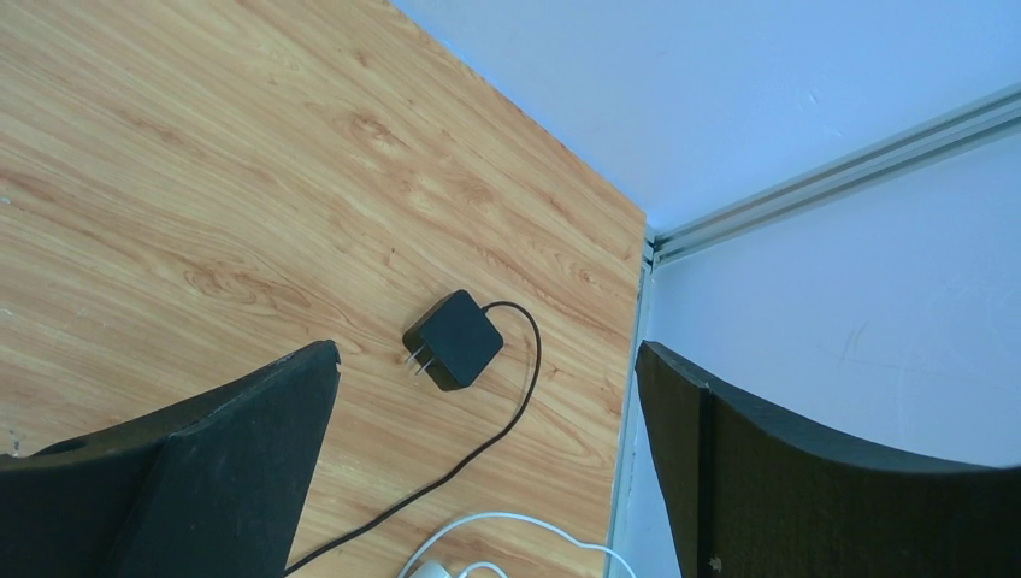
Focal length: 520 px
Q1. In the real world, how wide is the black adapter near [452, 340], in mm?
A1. Around 68 mm.

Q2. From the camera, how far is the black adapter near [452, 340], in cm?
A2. Around 41.4 cm.

